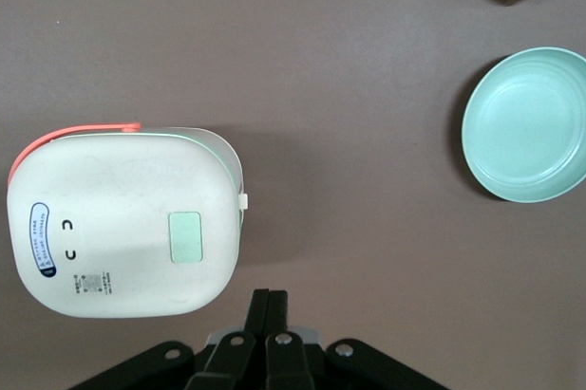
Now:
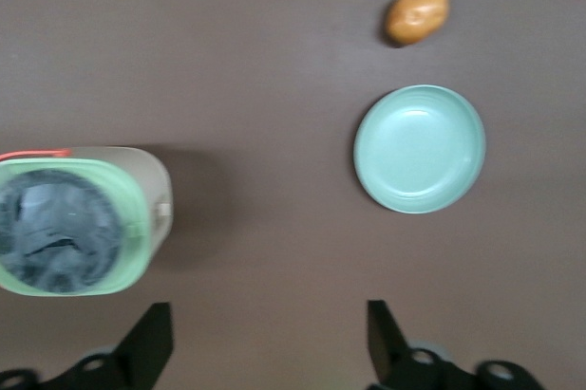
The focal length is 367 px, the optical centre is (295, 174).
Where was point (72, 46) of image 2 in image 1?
[127, 9]
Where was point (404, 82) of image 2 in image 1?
[515, 46]
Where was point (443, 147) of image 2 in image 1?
[561, 123]
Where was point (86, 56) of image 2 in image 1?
[144, 21]
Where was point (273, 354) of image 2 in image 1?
hidden
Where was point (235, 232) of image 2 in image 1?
[314, 229]
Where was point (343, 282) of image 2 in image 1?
[438, 287]
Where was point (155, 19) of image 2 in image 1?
out of view
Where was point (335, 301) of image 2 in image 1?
[429, 309]
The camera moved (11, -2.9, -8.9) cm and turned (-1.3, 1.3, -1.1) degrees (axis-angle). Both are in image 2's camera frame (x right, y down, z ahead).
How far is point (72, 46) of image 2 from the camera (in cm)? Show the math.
In image 1: (127, 9)
Lens distortion: small
Without the rotation = (127, 9) rotated by (1.3, -1.3, 1.1) degrees = (118, -6)
Disparity in y = -6 - 46 = -52 px
Pixels from centre = -6 - 174 = -180 px
Depth = (focal length * move down - pixels from centre * move ahead) / disparity = (367 * (-2.9) - (-180) * (-8.9)) / (-52) = (-1064.3 - 1602) / (-52) = -2666.3 / (-52) = 51.3 cm
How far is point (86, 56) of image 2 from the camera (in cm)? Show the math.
In image 1: (144, 21)
Lens distortion: small
Without the rotation = (144, 21) rotated by (1.3, -1.3, 1.1) degrees = (136, 7)
Disparity in x = 136 - 86 = 50 px
Pixels from centre = 136 - 295 = -159 px
Depth = (focal length * move right - pixels from centre * move ahead) / disparity = (367 * 11 - (-159) * (-8.9)) / 50 = (4037 - 1415.1) / 50 = 2621.9 / 50 = 52.4 cm
